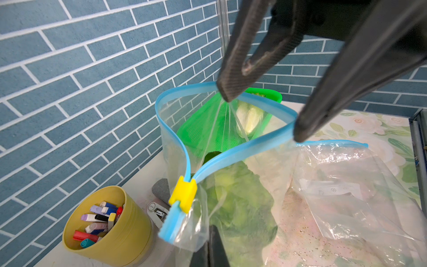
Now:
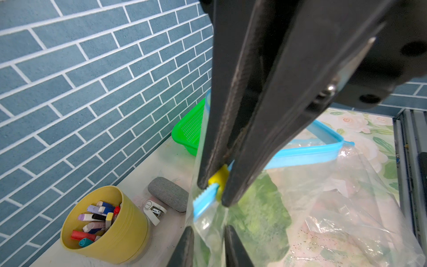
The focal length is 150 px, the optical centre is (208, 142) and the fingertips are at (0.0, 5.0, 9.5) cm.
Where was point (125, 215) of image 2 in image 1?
[128, 216]
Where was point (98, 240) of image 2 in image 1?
[99, 241]
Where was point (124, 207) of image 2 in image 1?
[127, 208]
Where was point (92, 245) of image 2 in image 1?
[94, 246]
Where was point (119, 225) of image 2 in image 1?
[121, 226]
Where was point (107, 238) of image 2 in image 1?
[108, 239]
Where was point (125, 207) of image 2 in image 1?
[128, 207]
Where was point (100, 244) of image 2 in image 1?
[101, 245]
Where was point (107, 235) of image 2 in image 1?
[109, 236]
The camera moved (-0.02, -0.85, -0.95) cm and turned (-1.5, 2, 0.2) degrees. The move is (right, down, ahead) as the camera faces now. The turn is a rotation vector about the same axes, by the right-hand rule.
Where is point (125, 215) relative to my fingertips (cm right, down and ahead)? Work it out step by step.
In image 1: (128, 216)
Lens distortion: small
Without the rotation = (128, 216) rotated by (1.5, -2, -0.2) degrees = (122, 213)
Shift in x = 122 - 125 = -3 px, too small to triangulate
Depth by eye ≈ 29.1 cm
Right of the camera ≈ -16.1 cm
Down from the camera ≈ 13.1 cm
Offset = (right, down, depth) - fingertips = (-16.1, 13.1, 29.1) - (0.0, 5.0, 9.5) = (-16.1, 8.1, 19.6) cm
Between the fingers? no
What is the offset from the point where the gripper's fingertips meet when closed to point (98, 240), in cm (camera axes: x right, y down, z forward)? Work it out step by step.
In image 1: (99, 241)
Lens distortion: small
Without the rotation = (99, 241) rotated by (1.5, -2, -0.2) degrees = (93, 238)
Shift in x = 93 - 98 = -5 px, too small to triangulate
Depth by eye ≈ 25.1 cm
Right of the camera ≈ -18.6 cm
Down from the camera ≈ 15.3 cm
Offset = (right, down, depth) - fingertips = (-18.6, 15.3, 25.1) - (0.0, 5.0, 9.5) = (-18.6, 10.3, 15.6) cm
Between the fingers? no
